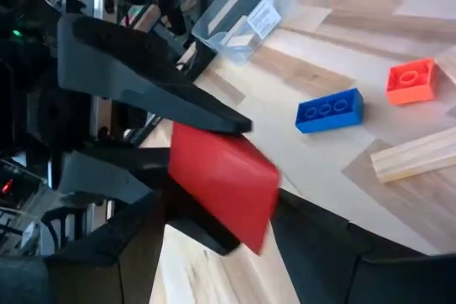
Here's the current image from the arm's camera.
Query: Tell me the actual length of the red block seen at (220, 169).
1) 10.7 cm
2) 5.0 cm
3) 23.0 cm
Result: 2
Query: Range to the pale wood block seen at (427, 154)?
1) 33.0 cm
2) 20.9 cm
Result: 2
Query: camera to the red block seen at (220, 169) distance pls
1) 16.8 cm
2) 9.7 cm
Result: 2
